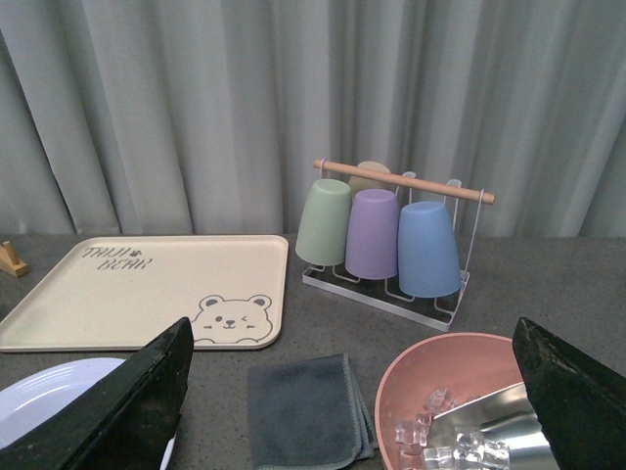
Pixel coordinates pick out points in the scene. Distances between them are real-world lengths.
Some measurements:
measured distance the spot at [556, 60] to the spot at [562, 158]: 7.4 inches
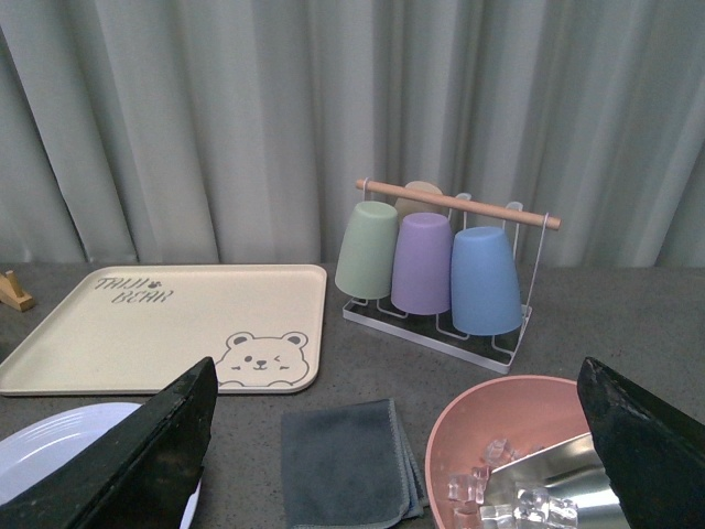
measured distance the spot at [241, 74] to the spot at [378, 447]: 19.6 inches
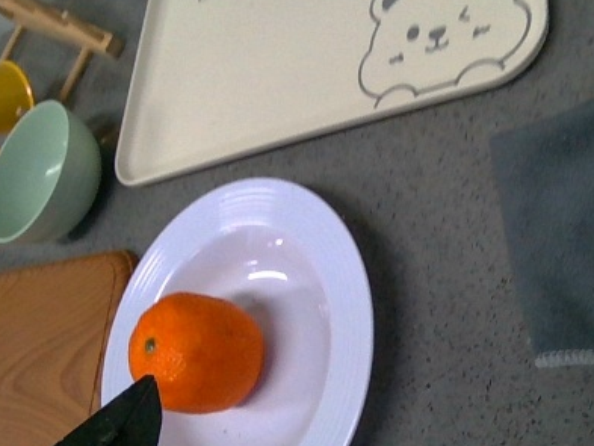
measured distance the spot at [41, 372] to the spot at [120, 233]: 5.2 inches
